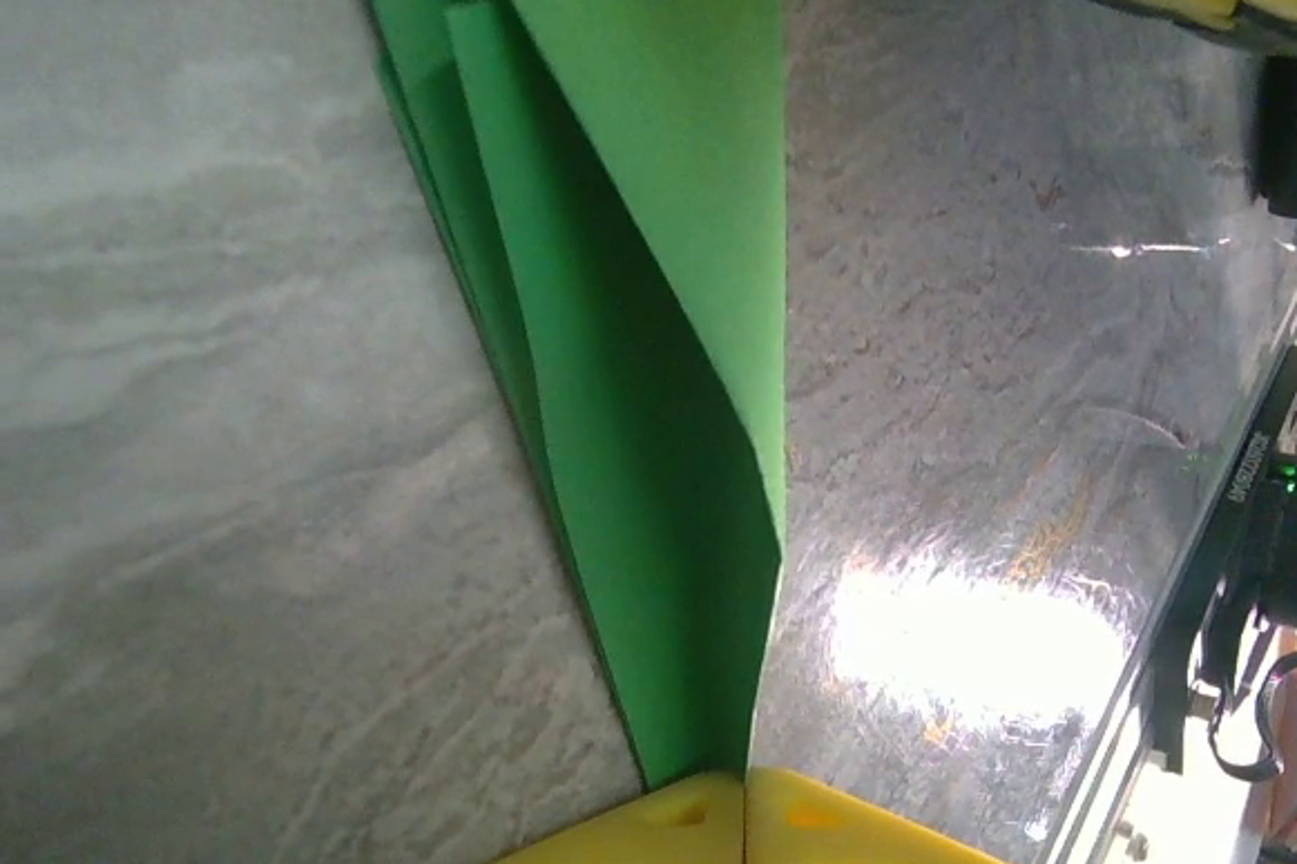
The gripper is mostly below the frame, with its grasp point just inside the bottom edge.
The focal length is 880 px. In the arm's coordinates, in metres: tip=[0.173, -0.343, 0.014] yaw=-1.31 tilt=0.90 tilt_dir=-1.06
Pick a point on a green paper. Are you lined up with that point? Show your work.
Green paper: pixel (592, 110)
Where the gripper would land if lowered straight down: (699, 803)
Error right in the picture ≈ -0.018 m
Error up in the picture ≈ 0.068 m
Picture right, in the arm's axes = (cos(yaw), sin(yaw)) = (cos(-1.31), sin(-1.31)) = (0.258, -0.966)
Picture up, in the arm's axes = (-sin(yaw), cos(yaw)) = (0.966, 0.258)
Move = error right × picture right + error up × picture up = -0.018 × (0.258, -0.966) + 0.068 × (0.966, 0.258) = (0.061, 0.035) m
Goal = tip + move = (0.173, -0.343) + (0.061, 0.035) = (0.234, -0.308) m
Distance to move = √(0.061² + 0.035²) = 0.070 m
Lined up (within 0.02 m)? 0.070 ≥ 0.02, so no
